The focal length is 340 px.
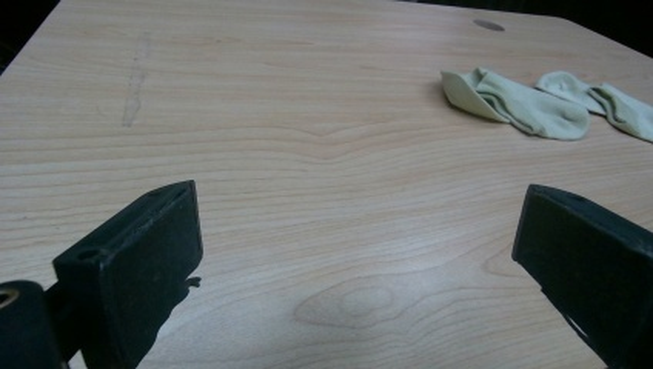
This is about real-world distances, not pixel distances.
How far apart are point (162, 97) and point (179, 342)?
17.8 cm

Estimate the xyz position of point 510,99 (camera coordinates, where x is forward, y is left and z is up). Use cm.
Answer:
(29.4, -16.3, 7.6)

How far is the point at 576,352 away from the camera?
0.464 ft

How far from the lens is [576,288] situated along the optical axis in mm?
73

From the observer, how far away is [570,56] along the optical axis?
474 mm

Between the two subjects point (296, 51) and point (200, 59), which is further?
point (296, 51)

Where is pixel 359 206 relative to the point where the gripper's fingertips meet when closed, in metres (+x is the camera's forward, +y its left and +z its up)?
(0.072, -0.009, -0.005)

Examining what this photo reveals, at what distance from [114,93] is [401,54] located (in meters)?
0.282

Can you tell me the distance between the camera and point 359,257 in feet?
0.527

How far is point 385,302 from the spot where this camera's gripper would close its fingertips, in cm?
5.6

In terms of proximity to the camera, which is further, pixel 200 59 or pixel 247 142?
pixel 200 59

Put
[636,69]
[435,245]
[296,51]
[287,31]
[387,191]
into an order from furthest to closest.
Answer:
[636,69]
[287,31]
[296,51]
[387,191]
[435,245]

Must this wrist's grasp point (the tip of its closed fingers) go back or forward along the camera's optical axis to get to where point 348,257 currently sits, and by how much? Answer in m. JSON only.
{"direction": "forward", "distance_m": 0.047}

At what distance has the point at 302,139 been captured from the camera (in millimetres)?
225

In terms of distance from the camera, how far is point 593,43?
0.544 metres

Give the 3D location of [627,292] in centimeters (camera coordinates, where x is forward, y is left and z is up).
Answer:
(6.3, -5.7, -2.0)

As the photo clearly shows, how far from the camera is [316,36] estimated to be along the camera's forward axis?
14.79 inches

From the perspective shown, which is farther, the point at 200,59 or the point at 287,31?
the point at 287,31

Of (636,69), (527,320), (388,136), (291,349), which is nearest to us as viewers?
(291,349)

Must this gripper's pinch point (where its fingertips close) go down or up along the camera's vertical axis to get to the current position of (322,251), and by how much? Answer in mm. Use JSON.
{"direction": "down", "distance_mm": 24}

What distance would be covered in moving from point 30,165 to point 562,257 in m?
0.230

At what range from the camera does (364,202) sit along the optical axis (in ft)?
0.620

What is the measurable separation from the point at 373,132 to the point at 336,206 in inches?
3.27

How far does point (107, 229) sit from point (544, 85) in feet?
1.325

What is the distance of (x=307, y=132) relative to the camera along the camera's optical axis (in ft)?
0.756

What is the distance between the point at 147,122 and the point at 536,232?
217 mm

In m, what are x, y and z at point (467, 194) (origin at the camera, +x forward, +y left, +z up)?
(0.208, -0.088, -0.006)
